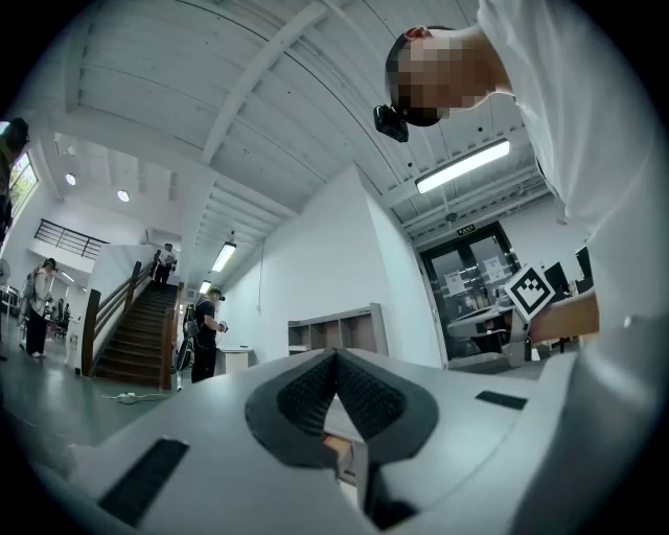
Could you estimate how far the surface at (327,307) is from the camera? about 130.7cm
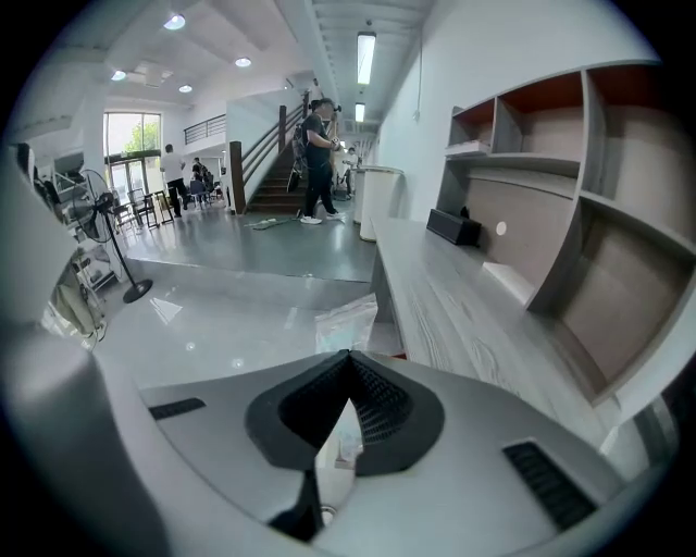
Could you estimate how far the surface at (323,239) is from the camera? about 172.9cm
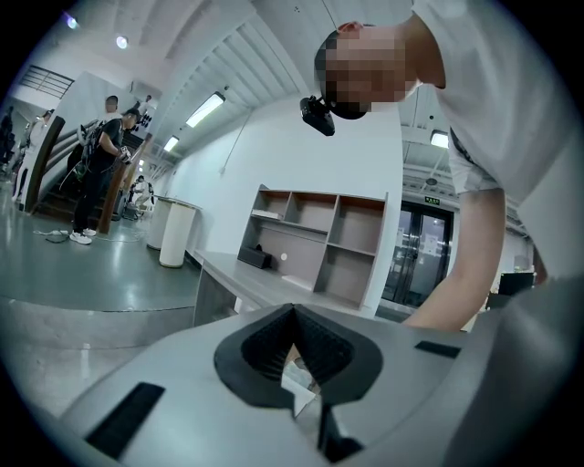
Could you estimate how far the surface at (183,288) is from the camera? about 101.1cm
